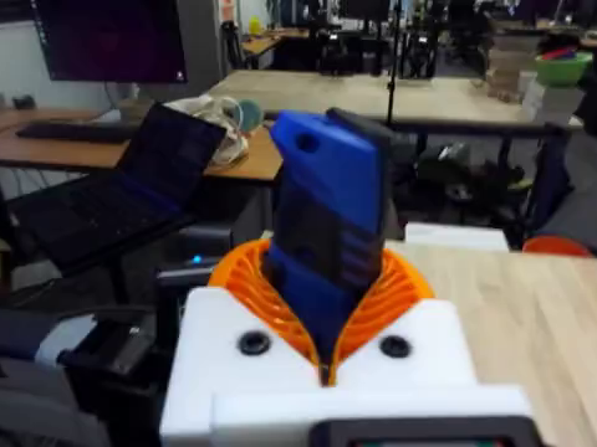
Could you estimate how far the spot at pixel x=10, y=354 is from the camera?
1: 0.37 m
2: 0.81 m
1
Tell me the distance from the viewpoint to the spot at pixel x=14, y=359.
1: 0.71 m
2: 0.37 m
2
Tell me if the spot at pixel x=11, y=68 is farther away than the spot at pixel x=65, y=165.
1: No
2: Yes
2
does the spot at pixel x=64, y=49 exceed 1 m in distance from the camera
1: No
2: Yes
2
camera to the spot at pixel x=236, y=87 distance pls
1: 1.58 m
2: 2.36 m
3: 3.53 m
4: 1.05 m
2
How far is the spot at pixel x=65, y=165 located from the spot at pixel x=10, y=354?
1: 7.39 m
2: 2.19 m
3: 4.03 m
4: 1.20 m
4
I want to know how far the spot at pixel x=331, y=92 is from the camera.
1: 3.26 m
2: 2.30 m
3: 4.62 m
4: 1.63 m
2
